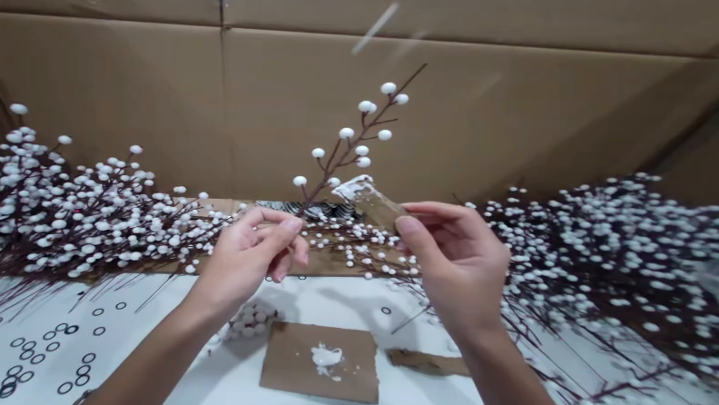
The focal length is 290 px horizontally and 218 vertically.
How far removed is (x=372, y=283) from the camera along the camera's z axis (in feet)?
1.663

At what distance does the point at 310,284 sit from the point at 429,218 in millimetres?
297

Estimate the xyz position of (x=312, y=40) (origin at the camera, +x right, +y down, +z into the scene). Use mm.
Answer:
(-63, -283, 369)

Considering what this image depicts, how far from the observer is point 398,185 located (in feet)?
1.866

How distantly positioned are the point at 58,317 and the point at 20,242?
167mm

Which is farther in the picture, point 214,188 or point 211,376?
point 214,188

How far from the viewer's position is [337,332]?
387mm

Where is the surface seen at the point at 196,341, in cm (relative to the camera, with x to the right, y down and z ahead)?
(-11.0, 12.7, 17.5)

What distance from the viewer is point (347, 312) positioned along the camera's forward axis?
43.8 cm

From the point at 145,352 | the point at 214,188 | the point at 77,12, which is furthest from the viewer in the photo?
the point at 214,188

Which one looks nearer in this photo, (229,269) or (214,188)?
(229,269)

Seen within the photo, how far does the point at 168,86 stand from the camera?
37.2 centimetres

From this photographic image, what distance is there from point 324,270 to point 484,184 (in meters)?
0.384

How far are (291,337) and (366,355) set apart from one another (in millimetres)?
95

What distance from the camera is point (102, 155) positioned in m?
0.408

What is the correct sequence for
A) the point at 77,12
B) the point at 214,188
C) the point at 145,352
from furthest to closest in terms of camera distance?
the point at 214,188
the point at 77,12
the point at 145,352

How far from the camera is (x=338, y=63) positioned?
391 millimetres

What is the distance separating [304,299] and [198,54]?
1.648 ft

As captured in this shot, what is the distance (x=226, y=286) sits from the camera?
0.179 metres

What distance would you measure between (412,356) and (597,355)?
10.13 inches

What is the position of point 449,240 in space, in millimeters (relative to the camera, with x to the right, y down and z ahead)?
(69, 41, 266)

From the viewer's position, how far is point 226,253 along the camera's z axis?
19.3 centimetres

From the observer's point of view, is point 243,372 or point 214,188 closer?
point 243,372
